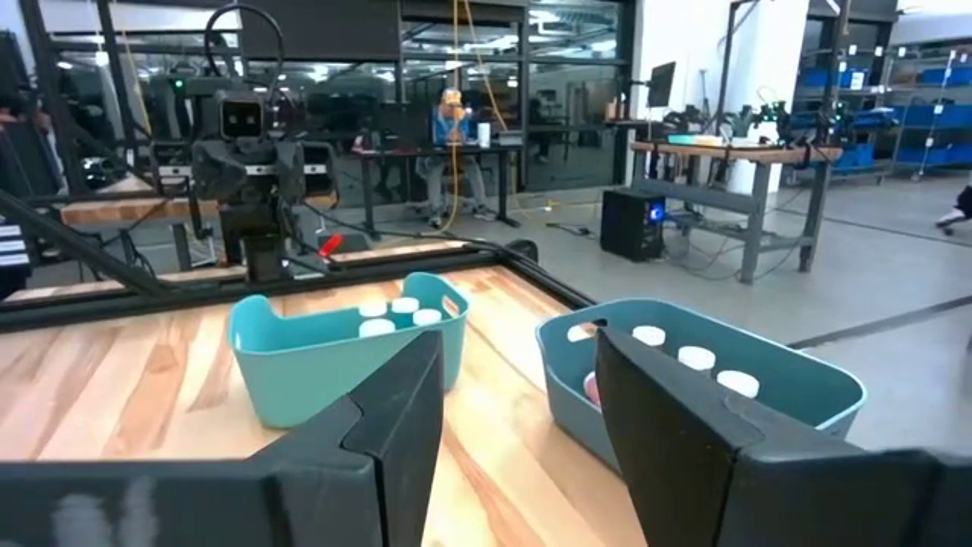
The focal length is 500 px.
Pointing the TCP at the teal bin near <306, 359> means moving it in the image down.
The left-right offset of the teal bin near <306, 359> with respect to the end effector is 14 centimetres to the left.
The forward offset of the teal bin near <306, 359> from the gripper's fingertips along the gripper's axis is 23 centimetres.
